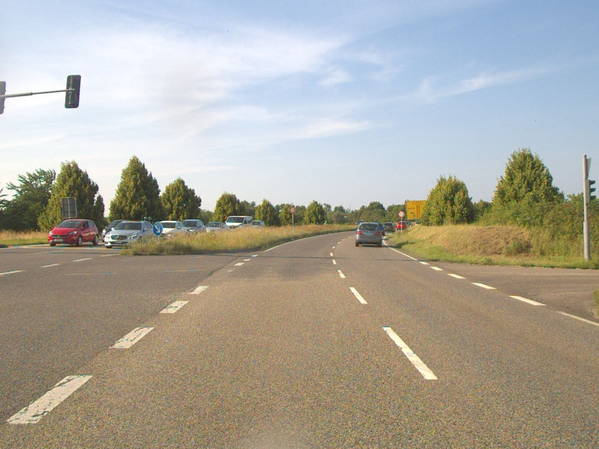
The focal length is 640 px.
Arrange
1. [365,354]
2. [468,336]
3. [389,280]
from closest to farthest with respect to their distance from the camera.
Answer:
[365,354] < [468,336] < [389,280]

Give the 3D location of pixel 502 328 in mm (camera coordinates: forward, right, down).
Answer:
(9619, 3064, 1501)

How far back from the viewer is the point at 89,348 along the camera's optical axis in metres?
7.69

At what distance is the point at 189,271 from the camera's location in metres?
19.4

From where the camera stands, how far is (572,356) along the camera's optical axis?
7.56 metres

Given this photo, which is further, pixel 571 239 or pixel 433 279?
pixel 571 239

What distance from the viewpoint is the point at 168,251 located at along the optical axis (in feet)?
90.8

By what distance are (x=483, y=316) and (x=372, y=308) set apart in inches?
76.2

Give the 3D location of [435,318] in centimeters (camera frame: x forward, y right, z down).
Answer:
(1067, 229, 150)

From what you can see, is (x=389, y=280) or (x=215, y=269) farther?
(x=215, y=269)

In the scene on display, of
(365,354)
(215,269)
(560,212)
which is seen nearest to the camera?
(365,354)

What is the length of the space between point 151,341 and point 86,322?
6.22 feet

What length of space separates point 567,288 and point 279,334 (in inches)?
386

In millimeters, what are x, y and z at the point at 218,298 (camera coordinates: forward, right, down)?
(12741, -1632, 1407)

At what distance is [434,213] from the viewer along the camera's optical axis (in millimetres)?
61916

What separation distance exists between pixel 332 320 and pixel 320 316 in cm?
37

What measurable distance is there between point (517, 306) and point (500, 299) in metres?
1.15

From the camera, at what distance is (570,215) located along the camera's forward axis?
31053 mm

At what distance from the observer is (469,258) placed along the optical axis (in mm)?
27554

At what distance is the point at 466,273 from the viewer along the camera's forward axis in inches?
801

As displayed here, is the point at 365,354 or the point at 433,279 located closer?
the point at 365,354

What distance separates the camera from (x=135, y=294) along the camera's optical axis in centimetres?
1335

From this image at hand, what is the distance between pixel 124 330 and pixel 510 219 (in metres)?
28.1
